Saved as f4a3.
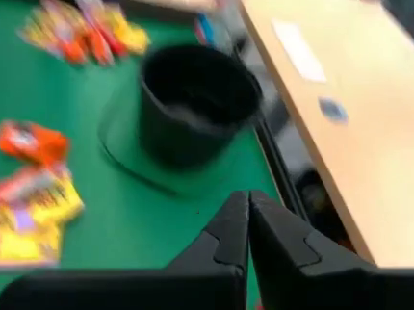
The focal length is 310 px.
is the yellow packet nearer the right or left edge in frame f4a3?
left

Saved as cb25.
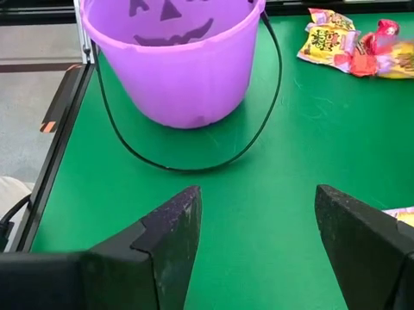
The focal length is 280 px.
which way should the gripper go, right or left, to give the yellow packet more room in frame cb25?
left

